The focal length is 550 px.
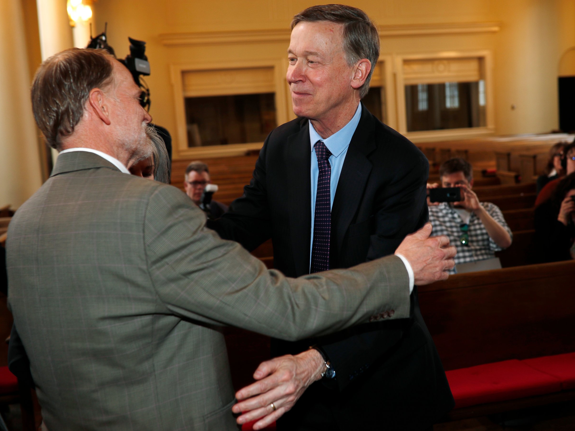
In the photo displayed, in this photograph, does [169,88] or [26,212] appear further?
[169,88]

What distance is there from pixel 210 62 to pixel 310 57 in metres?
15.1

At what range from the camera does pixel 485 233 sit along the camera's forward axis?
3386 millimetres

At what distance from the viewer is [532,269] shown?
2703 mm

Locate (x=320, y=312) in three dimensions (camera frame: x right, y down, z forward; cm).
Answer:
(6, 19, 107)

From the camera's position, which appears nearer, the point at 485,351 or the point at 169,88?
the point at 485,351

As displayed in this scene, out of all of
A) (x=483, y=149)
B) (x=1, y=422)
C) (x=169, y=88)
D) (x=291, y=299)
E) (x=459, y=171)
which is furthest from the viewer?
(x=169, y=88)

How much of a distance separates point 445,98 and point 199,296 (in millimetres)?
17683

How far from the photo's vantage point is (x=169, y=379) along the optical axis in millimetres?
1089

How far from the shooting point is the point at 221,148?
16.6 meters

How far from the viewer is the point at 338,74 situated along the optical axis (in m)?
1.53

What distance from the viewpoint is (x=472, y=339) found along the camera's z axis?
2.69 meters

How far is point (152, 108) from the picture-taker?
51.1 feet

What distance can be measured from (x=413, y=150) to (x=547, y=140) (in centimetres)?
1241

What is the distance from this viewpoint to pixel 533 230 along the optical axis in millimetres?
3921

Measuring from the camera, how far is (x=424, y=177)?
4.88 ft

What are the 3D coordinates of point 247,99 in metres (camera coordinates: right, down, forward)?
(-1.22, -3.56, 16.68)

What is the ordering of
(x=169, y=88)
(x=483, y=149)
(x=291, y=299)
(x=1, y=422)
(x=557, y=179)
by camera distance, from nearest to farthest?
(x=291, y=299), (x=1, y=422), (x=557, y=179), (x=483, y=149), (x=169, y=88)

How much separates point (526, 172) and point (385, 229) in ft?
21.0

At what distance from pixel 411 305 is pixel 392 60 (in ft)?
53.1

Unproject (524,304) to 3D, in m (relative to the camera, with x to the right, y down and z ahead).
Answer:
(1.17, 0.44, 2.71)

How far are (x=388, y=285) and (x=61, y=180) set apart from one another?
0.71 m

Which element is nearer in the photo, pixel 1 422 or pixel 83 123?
pixel 83 123
